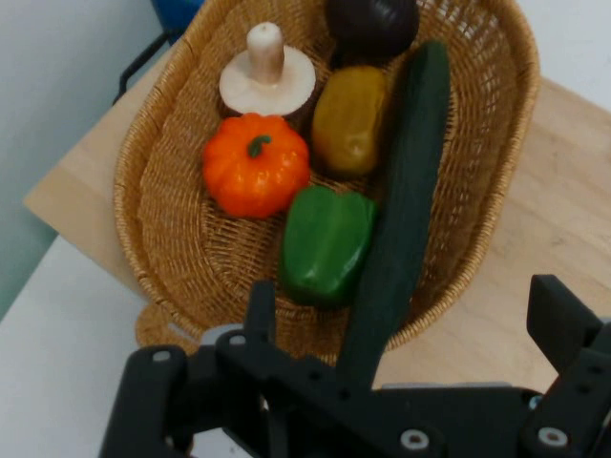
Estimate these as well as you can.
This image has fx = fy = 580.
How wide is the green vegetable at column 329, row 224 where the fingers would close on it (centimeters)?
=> 5.4 cm
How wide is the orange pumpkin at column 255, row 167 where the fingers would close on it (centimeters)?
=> 7.9 cm
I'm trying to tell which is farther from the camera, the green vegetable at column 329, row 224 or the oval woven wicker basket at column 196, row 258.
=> the oval woven wicker basket
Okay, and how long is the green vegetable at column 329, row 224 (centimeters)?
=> 7.8 cm
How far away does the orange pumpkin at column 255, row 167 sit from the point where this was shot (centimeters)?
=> 42.1 cm
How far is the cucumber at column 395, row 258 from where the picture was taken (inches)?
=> 14.3 in
